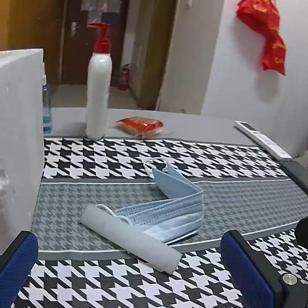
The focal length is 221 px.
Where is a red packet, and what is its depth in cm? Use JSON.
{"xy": [140, 125], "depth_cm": 40.7}
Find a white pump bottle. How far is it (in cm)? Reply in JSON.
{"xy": [99, 87], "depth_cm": 33.1}
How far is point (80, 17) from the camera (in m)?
2.968
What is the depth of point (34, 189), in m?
0.225
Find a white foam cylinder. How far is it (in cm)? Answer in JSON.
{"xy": [131, 238], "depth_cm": 20.0}
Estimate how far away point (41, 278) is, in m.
0.163
